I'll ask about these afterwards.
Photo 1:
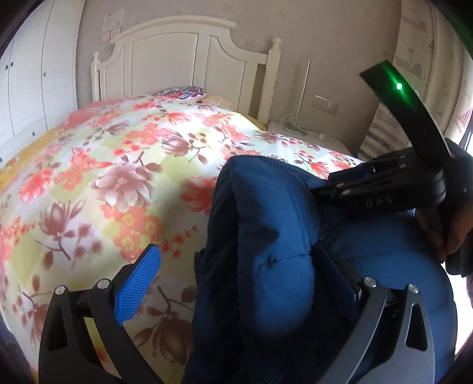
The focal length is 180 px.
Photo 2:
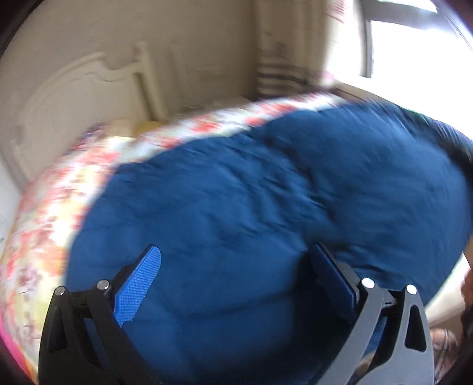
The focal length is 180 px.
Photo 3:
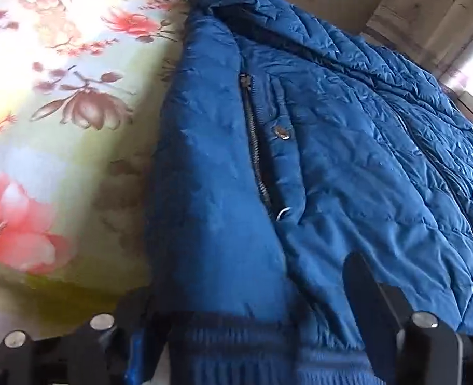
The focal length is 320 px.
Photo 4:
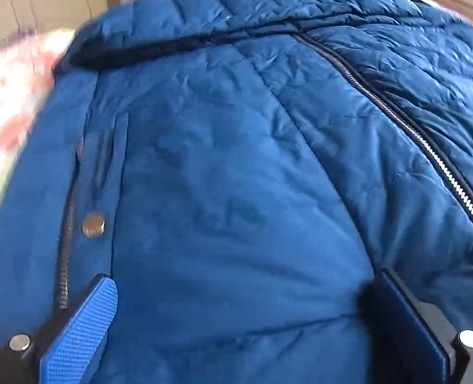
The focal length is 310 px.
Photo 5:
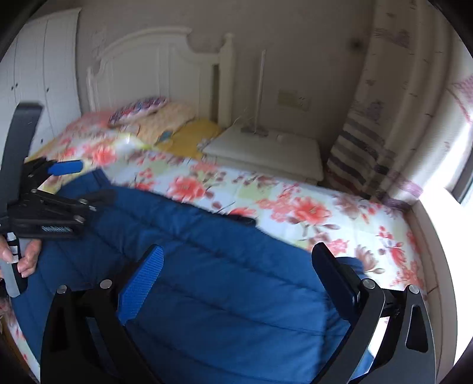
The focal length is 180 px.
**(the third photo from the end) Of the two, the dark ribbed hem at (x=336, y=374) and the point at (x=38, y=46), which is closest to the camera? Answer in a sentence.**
In the depth comparison of the dark ribbed hem at (x=336, y=374) and the point at (x=38, y=46), the closer one is the dark ribbed hem at (x=336, y=374).

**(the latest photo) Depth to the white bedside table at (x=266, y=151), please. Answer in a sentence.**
The z-distance from the camera to the white bedside table at (x=266, y=151) is 0.789 metres.

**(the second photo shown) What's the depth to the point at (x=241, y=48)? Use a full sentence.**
The distance between the camera and the point at (x=241, y=48) comes out to 0.890 metres.

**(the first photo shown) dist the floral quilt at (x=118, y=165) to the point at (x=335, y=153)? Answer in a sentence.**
The actual distance between the floral quilt at (x=118, y=165) and the point at (x=335, y=153) is close to 0.510 metres.

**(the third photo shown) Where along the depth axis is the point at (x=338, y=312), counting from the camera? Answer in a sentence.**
The point at (x=338, y=312) has a depth from the camera of 0.115 metres.

